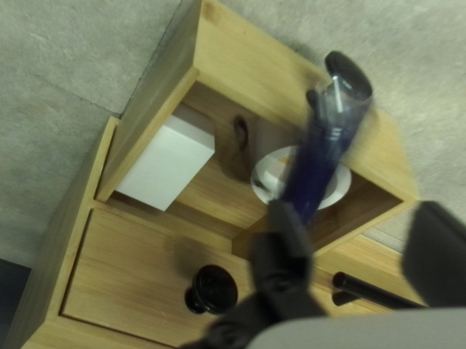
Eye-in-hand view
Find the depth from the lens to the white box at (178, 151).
10.1in.
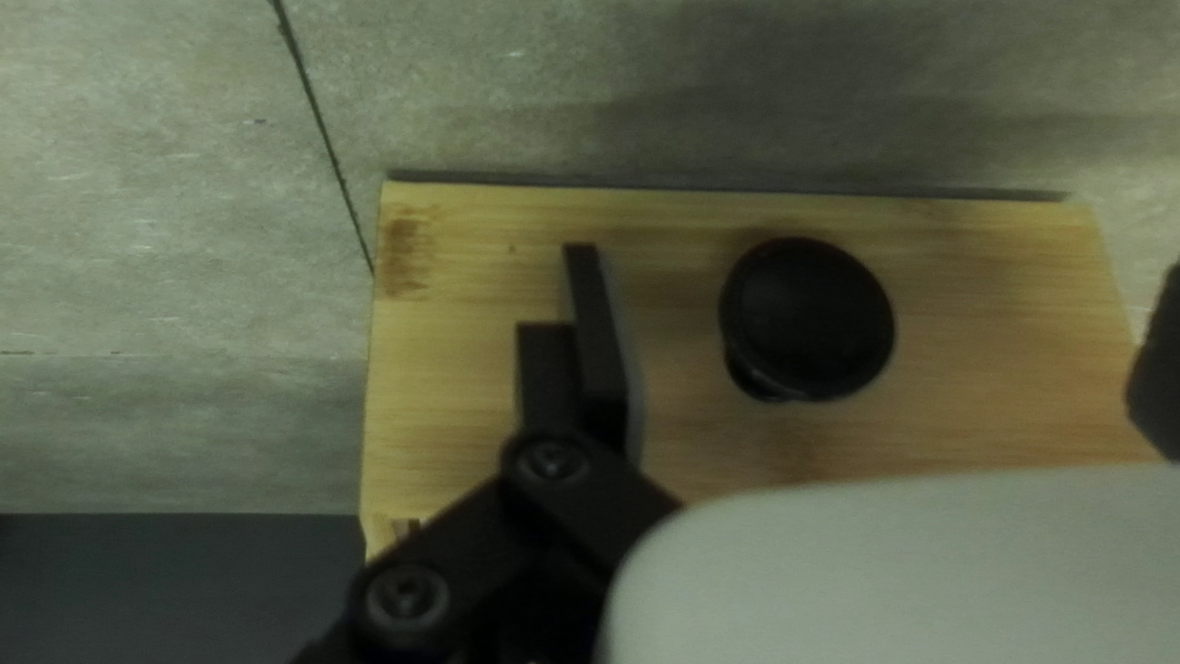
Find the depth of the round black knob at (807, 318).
7.3in.
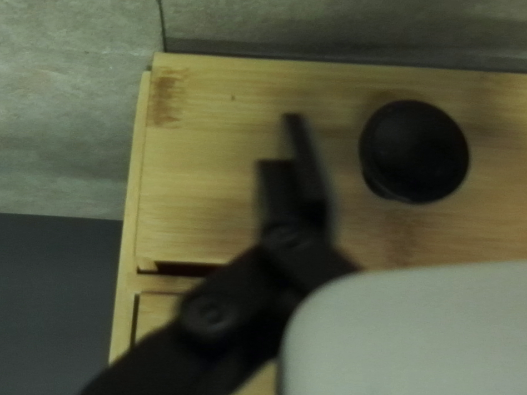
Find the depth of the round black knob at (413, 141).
7.4in.
